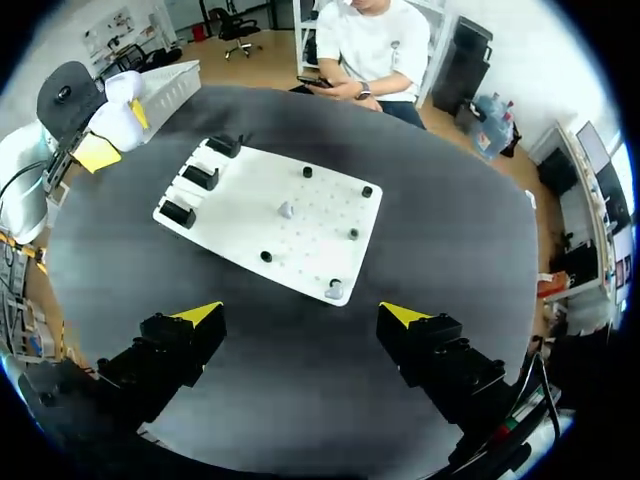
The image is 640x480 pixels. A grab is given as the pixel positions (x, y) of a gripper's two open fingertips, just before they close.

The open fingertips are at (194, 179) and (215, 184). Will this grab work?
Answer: No

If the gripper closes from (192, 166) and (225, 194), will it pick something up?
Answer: Yes

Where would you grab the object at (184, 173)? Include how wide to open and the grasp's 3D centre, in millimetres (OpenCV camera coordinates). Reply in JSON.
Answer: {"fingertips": [[196, 194], [212, 170]], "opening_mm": 42, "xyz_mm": [-144, -71, 264]}

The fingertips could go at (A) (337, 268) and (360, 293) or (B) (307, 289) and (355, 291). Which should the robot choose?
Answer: B

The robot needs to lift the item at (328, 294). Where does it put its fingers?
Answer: [[321, 281], [343, 307]]

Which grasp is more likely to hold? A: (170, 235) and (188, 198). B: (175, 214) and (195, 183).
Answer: A

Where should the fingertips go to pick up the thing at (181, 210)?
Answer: [[175, 232], [190, 204]]

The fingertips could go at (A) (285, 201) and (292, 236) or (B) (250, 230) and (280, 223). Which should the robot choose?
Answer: A

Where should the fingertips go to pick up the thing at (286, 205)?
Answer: [[271, 222], [302, 214]]

